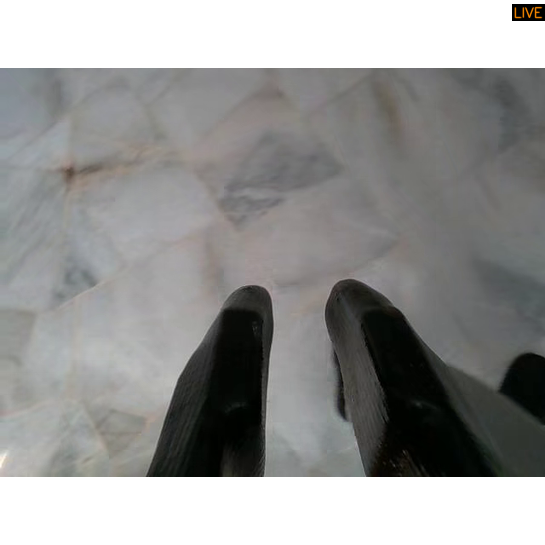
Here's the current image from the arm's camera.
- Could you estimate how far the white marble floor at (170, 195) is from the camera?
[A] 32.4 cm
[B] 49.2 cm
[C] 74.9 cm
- [C]
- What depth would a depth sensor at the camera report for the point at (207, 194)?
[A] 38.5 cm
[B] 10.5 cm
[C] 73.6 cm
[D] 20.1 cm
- [C]
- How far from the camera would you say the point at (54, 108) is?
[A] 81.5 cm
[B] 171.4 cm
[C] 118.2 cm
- [A]
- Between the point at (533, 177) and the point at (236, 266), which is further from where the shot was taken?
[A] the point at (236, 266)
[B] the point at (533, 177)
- [B]
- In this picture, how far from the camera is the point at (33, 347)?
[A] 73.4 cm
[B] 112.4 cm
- [A]
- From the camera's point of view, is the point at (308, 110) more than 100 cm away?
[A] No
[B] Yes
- [A]
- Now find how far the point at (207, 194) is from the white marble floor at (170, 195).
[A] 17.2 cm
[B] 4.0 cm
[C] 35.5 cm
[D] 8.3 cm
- [D]
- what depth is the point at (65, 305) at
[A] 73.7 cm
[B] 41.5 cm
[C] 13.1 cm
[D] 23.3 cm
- [A]
